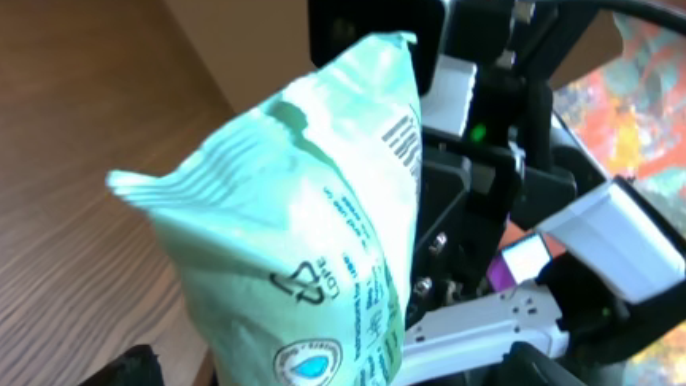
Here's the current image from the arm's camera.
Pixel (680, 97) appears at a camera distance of 231.0 centimetres.
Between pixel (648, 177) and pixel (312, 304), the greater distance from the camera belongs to pixel (648, 177).
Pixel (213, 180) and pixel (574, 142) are 24.3 centimetres apart.
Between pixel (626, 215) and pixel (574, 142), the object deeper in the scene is pixel (626, 215).
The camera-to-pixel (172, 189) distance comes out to 8.2 centimetres.
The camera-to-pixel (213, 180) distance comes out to 8.5 centimetres.
